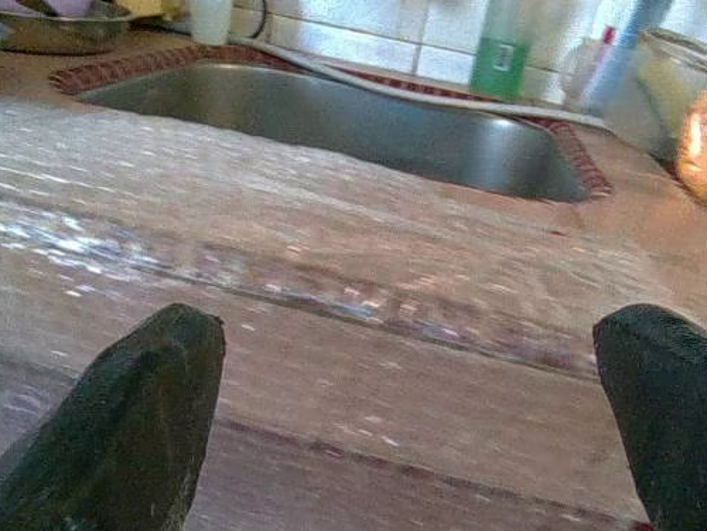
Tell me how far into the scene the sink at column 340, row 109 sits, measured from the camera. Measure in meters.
about 0.668 meters
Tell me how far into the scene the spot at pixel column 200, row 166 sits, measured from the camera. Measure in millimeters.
about 300 millimeters
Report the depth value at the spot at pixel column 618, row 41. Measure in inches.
about 23.5 inches
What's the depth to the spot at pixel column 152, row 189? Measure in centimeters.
about 26.6 centimeters
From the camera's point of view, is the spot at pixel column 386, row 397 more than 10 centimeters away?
yes
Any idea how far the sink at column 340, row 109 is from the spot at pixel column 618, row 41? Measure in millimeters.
about 309 millimeters
